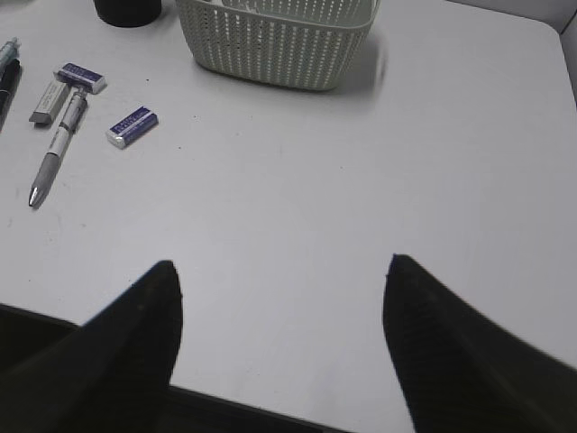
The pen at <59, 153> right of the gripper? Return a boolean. False
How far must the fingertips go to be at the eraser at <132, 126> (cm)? It measures 35.5 cm.
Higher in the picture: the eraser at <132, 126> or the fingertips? In the picture, the eraser at <132, 126> appears higher than the fingertips.
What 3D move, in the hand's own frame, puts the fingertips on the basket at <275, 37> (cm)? Move 0.3 cm left, 3.8 cm up and 36.2 cm forward.
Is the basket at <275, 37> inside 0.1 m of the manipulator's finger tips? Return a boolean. False
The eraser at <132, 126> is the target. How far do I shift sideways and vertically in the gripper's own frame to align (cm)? The sideways and vertical offset from the gripper's axis to the eraser at <132, 126> is 14.2 cm left and 4.0 cm down.
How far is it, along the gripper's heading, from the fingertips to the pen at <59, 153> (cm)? Close to 29.5 cm.
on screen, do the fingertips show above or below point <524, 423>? The fingertips appear above point <524, 423> in the picture.
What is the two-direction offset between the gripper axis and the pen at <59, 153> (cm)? To line the gripper up with the pen at <59, 153> in its own frame, it should move 20.2 cm left and 5.8 cm down.
